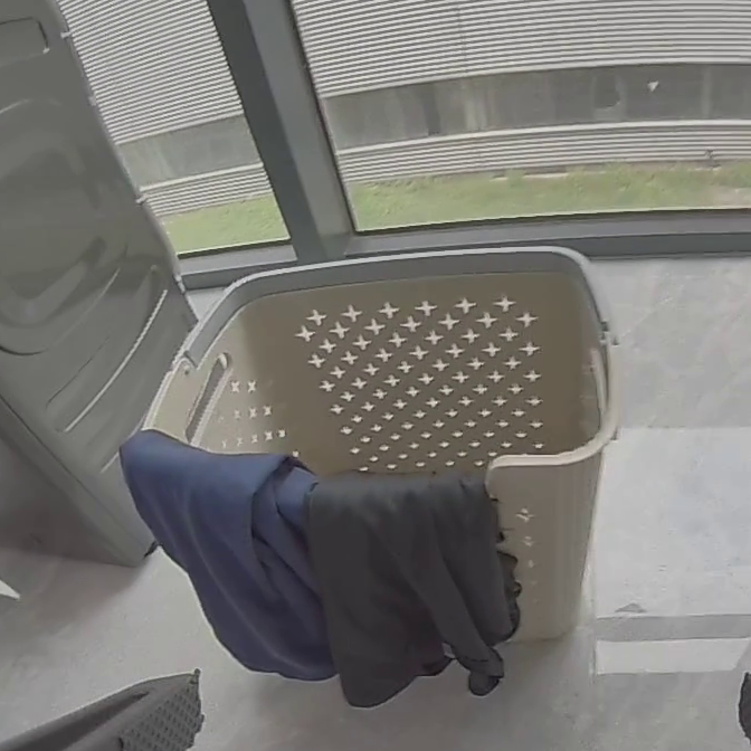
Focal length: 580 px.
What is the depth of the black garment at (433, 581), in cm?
45.1
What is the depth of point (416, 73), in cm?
96.7
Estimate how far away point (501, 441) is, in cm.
72.6
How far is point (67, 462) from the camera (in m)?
0.625
